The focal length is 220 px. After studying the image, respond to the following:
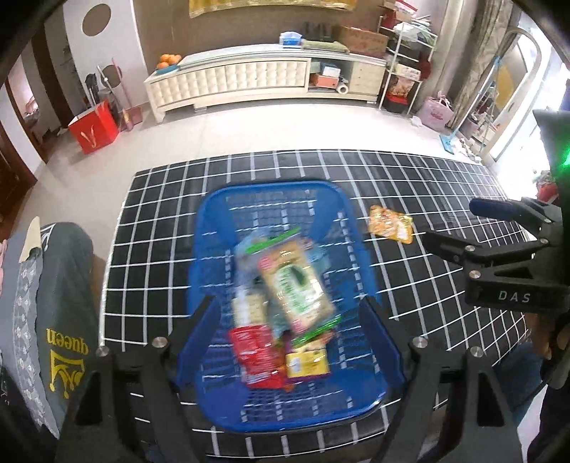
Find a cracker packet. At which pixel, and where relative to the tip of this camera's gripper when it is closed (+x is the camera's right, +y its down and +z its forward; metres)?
(295,289), offset (0.008, 0.024, 0.122)

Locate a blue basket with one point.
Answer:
[359, 256]

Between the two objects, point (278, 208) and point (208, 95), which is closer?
point (278, 208)

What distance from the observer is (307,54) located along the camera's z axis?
1.041 m

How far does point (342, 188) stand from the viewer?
432 millimetres

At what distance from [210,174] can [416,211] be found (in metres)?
0.459

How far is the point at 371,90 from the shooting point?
4.429ft

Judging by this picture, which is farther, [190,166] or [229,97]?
[229,97]

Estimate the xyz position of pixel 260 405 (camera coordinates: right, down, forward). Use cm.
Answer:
(-4.1, 23.6, 24.1)

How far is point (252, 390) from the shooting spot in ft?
0.822

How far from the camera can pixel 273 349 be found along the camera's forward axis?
0.859ft

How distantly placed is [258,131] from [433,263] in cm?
117.3

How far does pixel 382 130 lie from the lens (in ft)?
4.201

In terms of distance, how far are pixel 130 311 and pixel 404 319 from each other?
470mm

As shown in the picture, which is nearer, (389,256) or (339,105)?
(389,256)

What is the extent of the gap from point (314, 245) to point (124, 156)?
155.7cm

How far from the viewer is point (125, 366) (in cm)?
5.3

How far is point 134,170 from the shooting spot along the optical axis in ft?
3.451

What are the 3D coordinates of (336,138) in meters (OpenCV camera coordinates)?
(0.279, -0.600, 1.183)
